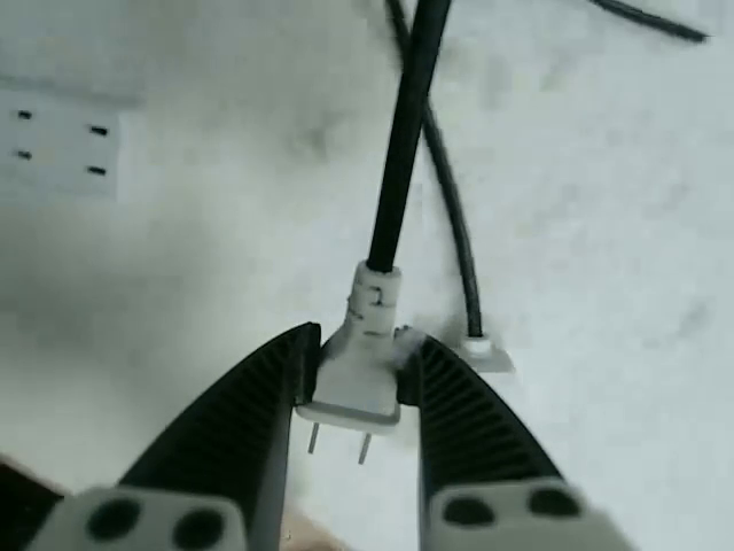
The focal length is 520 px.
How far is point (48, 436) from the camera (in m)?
0.204
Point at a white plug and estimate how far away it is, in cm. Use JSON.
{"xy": [356, 396], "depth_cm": 12.4}
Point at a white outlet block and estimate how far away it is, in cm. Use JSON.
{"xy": [60, 137], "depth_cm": 16.7}
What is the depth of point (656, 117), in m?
0.169
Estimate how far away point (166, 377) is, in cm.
19.7
